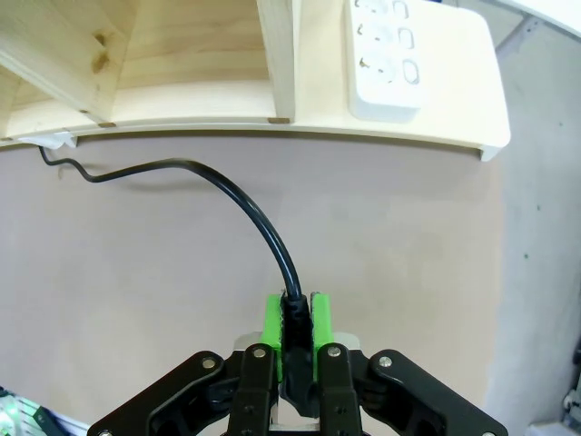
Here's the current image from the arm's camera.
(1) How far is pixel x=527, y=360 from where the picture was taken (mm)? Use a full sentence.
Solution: The distance from the camera to pixel x=527, y=360 is 1191 millimetres.
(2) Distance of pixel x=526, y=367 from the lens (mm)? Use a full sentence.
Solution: The camera is separated from pixel x=526, y=367 by 1189 millimetres.
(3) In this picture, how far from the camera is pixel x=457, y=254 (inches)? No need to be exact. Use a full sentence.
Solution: Along the camera's viewing axis, pixel x=457, y=254 is 14 inches out.
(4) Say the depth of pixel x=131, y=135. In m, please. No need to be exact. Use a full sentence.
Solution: Relative to the camera, pixel x=131, y=135 sits at a depth of 0.37 metres.
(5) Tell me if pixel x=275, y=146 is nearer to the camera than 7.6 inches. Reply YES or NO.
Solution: NO.
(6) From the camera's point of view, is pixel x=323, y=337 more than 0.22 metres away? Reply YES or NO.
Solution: NO.
